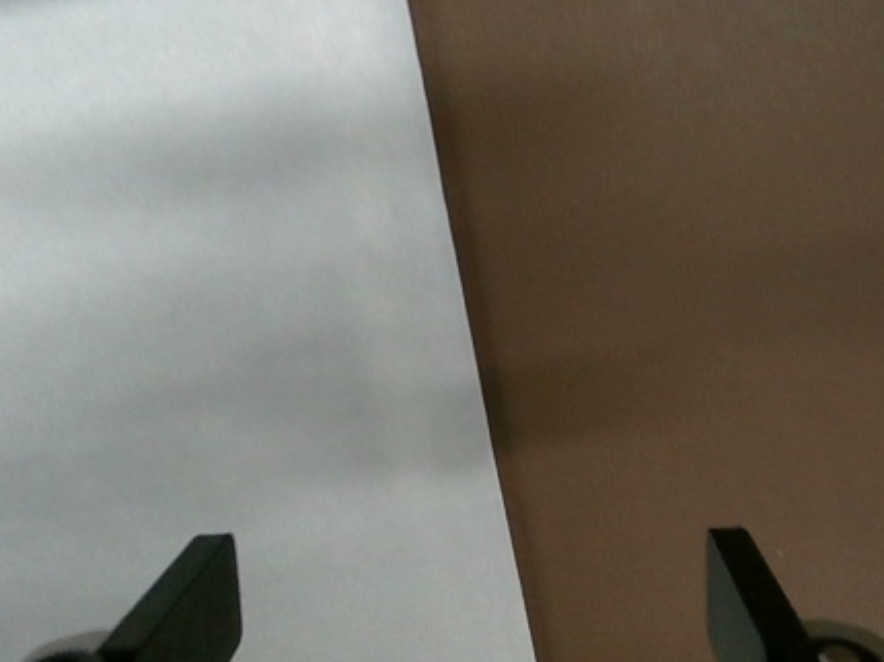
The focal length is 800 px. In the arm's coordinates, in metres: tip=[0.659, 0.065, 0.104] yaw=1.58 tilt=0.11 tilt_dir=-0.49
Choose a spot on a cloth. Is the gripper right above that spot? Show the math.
Cloth: at (163, 299)
Where the gripper would land: (510, 350)
Offset right in the image ≈ -0.121 m
Offset up in the image ≈ 0.019 m
Image right, in the arm's axes = (cos(yaw), sin(yaw)) = (cos(1.58), sin(1.58)) = (-0.009, 1.000)
Image up, in the arm's axes = (-sin(yaw), cos(yaw)) = (-1.000, -0.009)
Move = offset right × image right + offset up × image up = -0.121 × (-0.009, 1.000) + 0.019 × (-1.000, -0.009) = (-0.018, -0.121) m
Target = tip + move = (0.659, 0.065) + (-0.018, -0.121) = (0.641, -0.056) m
Distance to move = √((-0.018)² + (-0.121)²) = 0.122 m
Lined up (within 0.02 m)? 0.122 ≥ 0.02, so no
